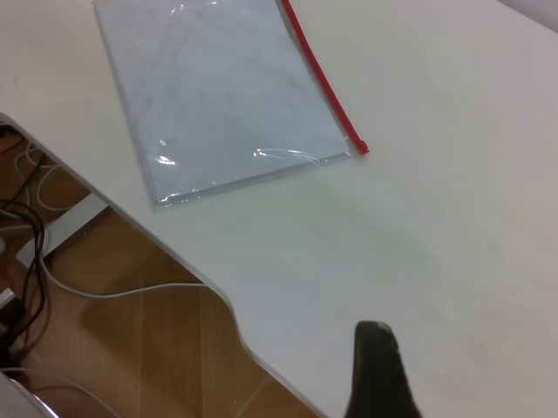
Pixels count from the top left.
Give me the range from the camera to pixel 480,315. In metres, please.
About 0.500 metres
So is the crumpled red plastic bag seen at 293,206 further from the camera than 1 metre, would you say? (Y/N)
Not in the image
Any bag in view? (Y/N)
Y
